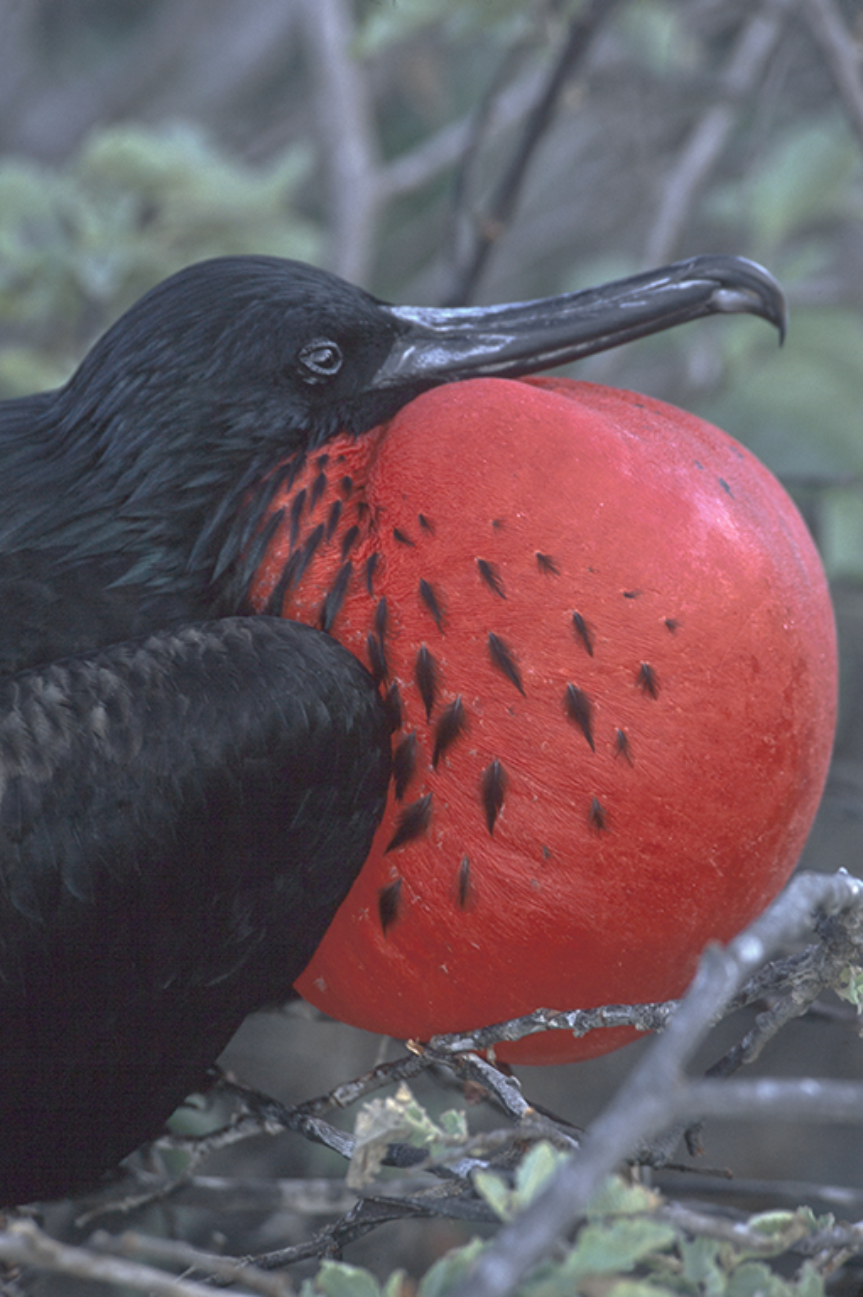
What is the depth value of the green leaf at <399, 1130>?
Answer: 61.2cm
